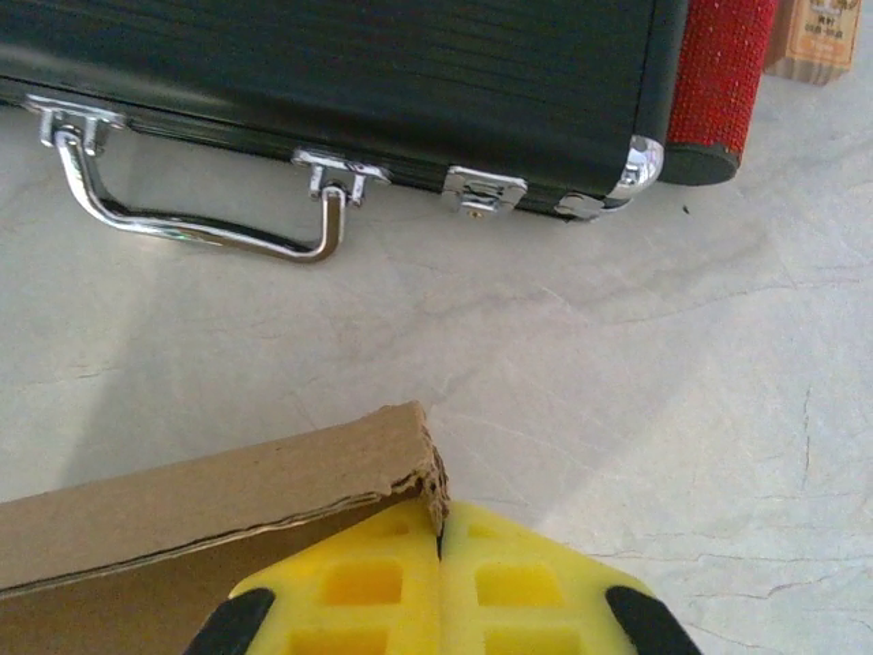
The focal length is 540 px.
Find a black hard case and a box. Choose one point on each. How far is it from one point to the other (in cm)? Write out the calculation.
Black hard case: at (532, 89), depth ≈ 15.9 cm
Box: at (813, 37), depth ≈ 22.0 cm
Gap across the image ≈ 13.7 cm
Depth gap = 22.0 - 15.9 = 6.1 cm
Straight-line distance = √(gap across the image² + depth gap²) = √(13.7² + 6.1²) = 15.0 cm
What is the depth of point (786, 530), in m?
0.226
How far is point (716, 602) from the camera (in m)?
0.224
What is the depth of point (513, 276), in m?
0.223
